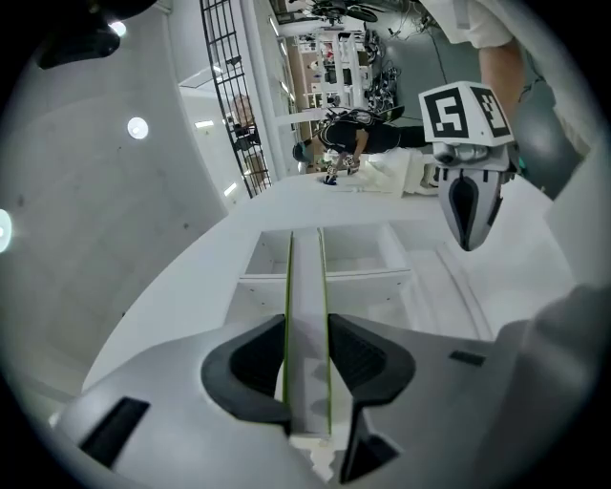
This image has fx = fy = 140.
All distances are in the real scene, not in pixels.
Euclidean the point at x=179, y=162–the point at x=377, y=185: 5.03 meters
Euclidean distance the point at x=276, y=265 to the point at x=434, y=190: 1.74 meters
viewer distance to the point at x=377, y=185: 1.46 meters
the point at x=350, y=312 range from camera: 0.59 meters
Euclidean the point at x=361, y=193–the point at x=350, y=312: 1.23 meters
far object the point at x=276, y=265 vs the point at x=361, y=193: the point at x=361, y=193
